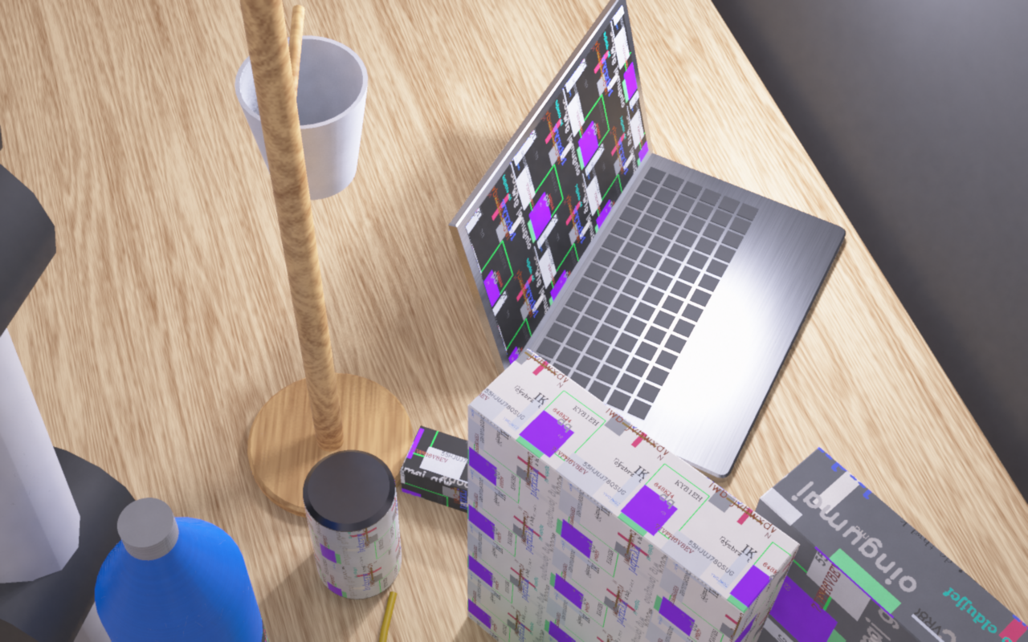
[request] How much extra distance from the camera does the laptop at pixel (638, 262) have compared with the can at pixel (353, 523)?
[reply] Looks like 11.2 in.
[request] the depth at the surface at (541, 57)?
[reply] 55.1 in, roughly.
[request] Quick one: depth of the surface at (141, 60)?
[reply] Close to 54.3 in.
